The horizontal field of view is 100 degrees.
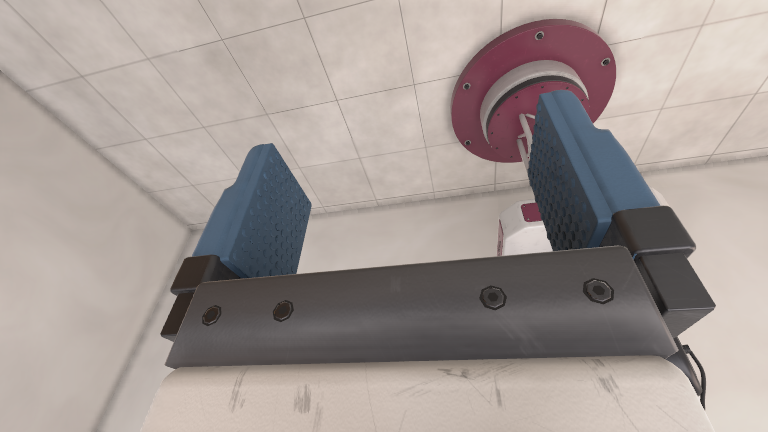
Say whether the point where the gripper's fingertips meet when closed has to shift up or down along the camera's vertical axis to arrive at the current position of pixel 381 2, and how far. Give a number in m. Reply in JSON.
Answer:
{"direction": "up", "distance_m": 0.625}

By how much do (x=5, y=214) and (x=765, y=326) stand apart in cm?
261.2

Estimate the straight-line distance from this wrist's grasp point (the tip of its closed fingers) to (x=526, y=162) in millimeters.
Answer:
1091

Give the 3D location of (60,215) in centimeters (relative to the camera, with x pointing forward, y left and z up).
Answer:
(133.1, 132.5, 0.2)

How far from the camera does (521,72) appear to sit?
1.06m

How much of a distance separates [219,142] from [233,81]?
1.105ft

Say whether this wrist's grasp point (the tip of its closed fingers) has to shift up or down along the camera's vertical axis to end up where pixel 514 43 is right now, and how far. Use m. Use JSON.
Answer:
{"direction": "up", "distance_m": 0.521}

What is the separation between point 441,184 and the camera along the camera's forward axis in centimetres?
160.5

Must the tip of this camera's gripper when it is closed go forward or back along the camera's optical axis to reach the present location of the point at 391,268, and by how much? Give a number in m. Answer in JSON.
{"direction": "back", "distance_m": 0.059}

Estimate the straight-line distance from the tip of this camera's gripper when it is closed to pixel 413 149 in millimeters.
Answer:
1340

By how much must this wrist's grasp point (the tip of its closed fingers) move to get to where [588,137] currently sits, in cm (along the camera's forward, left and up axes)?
(-4.2, -4.7, -0.2)

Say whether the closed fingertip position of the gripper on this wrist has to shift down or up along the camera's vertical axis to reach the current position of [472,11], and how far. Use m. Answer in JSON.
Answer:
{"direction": "up", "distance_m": 0.605}

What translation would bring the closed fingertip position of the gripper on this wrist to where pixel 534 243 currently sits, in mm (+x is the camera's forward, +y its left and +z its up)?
(619, -338, -86)

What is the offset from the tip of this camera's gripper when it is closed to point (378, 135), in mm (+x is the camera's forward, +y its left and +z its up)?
(1252, 31, 319)

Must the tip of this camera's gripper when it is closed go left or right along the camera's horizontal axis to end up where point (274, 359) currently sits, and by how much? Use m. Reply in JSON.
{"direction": "left", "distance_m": 0.030}

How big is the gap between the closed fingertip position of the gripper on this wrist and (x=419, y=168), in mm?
1419

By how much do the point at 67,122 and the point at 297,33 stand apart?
3.689ft

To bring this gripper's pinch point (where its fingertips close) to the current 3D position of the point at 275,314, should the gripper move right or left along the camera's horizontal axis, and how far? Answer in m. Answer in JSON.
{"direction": "left", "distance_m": 0.031}

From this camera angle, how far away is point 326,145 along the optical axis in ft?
4.70

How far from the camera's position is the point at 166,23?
105.4cm
